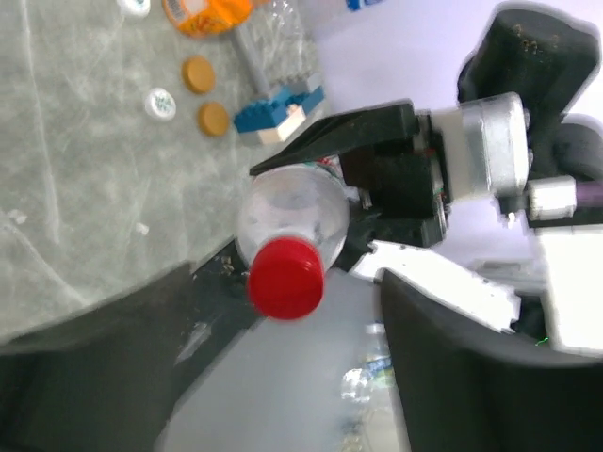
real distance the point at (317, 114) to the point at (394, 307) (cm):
56.7
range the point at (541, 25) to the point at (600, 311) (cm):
27.2
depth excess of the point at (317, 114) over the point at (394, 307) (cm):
52.2
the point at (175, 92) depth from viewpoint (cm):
39.8
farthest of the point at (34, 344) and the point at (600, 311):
point at (600, 311)
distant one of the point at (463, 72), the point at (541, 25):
point at (463, 72)
